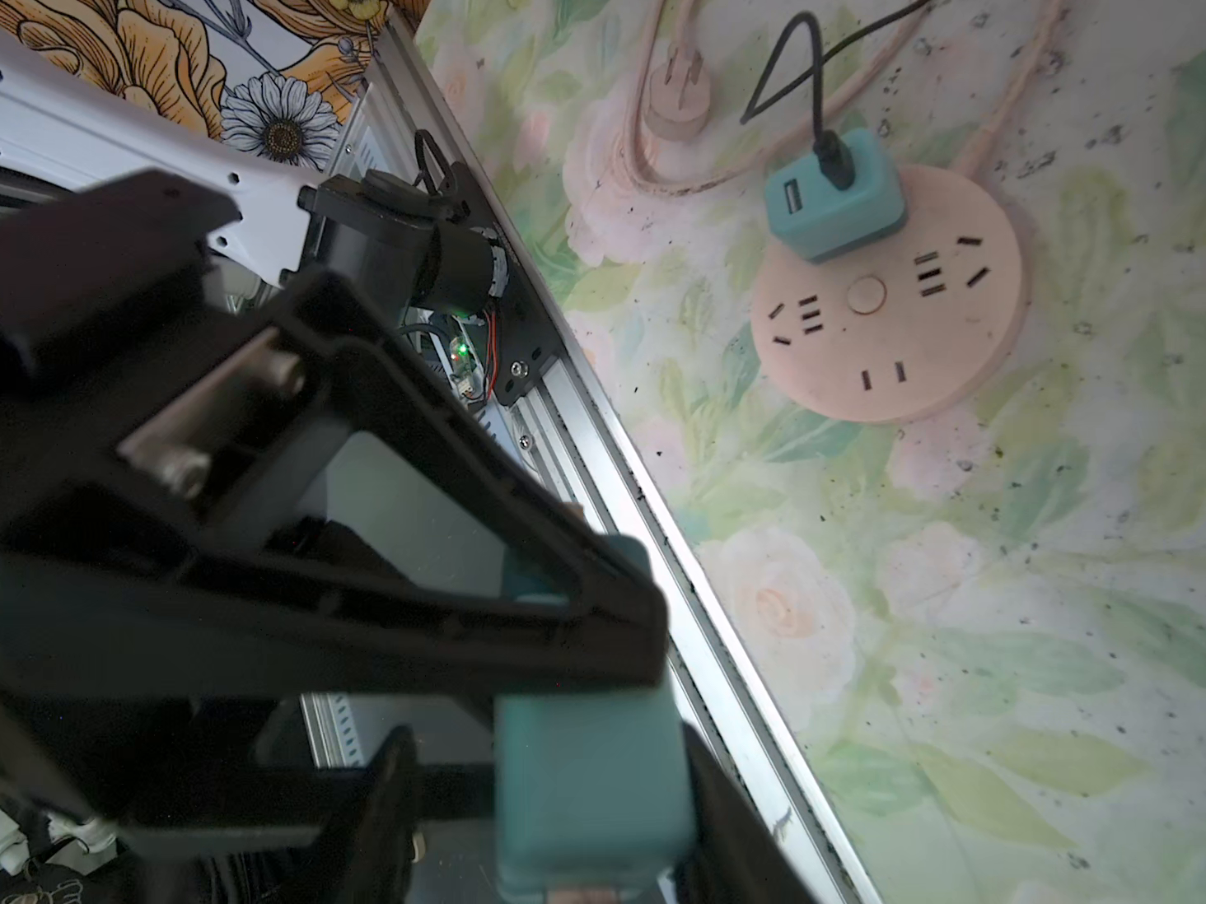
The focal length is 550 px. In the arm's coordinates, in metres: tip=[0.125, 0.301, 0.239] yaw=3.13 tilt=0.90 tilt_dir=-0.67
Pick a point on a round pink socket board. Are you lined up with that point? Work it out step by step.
Round pink socket board: at (835, 370)
Spot straight below the gripper: (880, 567)
Error right in the image ≈ -0.008 m
Error up in the image ≈ 0.083 m
Image right, in the arm's axes = (cos(yaw), sin(yaw)) = (cos(3.13), sin(3.13)) = (-1.000, 0.012)
Image up, in the arm's axes = (-sin(yaw), cos(yaw)) = (-0.012, -1.000)
Move = error right × image right + error up × image up = -0.008 × (-1.000, 0.012) + 0.083 × (-0.012, -1.000) = (0.007, -0.083) m
New position = tip + move = (0.125, 0.301) + (0.007, -0.083) = (0.132, 0.218) m
Distance to move = √(0.007² + (-0.083)²) = 0.083 m
Lined up (within 0.02 m)? 0.083 ≥ 0.02, so no
